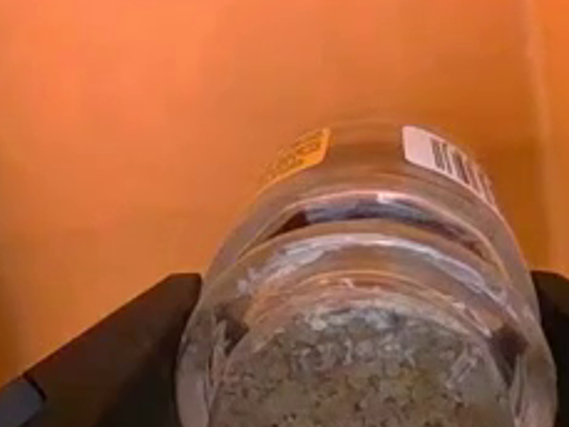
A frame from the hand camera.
If I'm looking through this camera, how far away is the spot at (381, 244)?
A. 84 millimeters
B. 179 millimeters
A. 84 millimeters
Depth reading at the spot at (306, 90)?
A. 281 millimeters
B. 149 millimeters
B. 149 millimeters
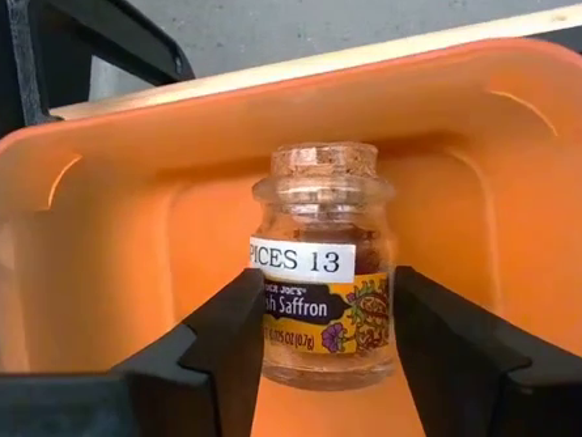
If I'm looking through this camera, how far away is the saffron jar at (319, 287)?
A. 23 millimeters
B. 46 millimeters
C. 92 millimeters
D. 182 millimeters
C. 92 millimeters
Depth reading at the spot at (169, 270)?
A. 282 millimeters
B. 154 millimeters
C. 84 millimeters
D. 519 millimeters
B. 154 millimeters
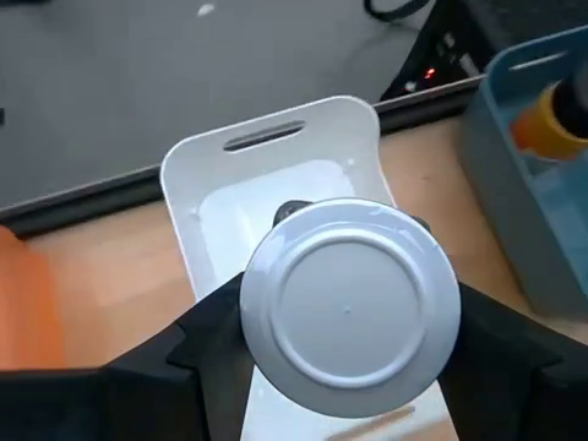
If I'm looking through this camera, how far away is the white bin at (267, 146)?
A. 271 millimeters
B. 128 millimeters
C. 573 millimeters
A. 271 millimeters
Depth reading at the white-lidded spice jar at (348, 305)?
A. 78 millimeters
B. 40 millimeters
A. 78 millimeters
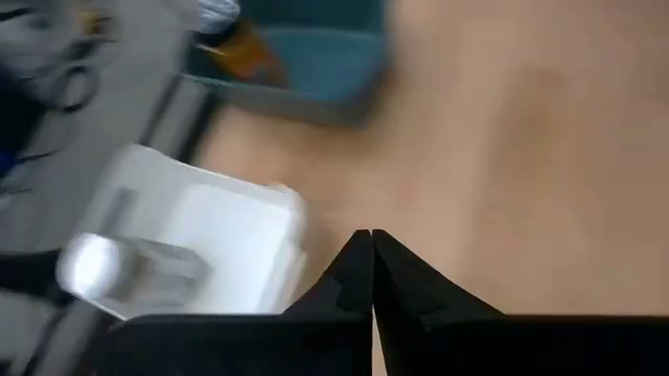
If I'm looking through this camera, how far away is the white bin at (200, 240)?
A. 740 millimeters
B. 1549 millimeters
C. 354 millimeters
D. 169 millimeters
C. 354 millimeters
Depth reading at the spot at (494, 112)?
A. 311 millimeters
B. 549 millimeters
A. 311 millimeters
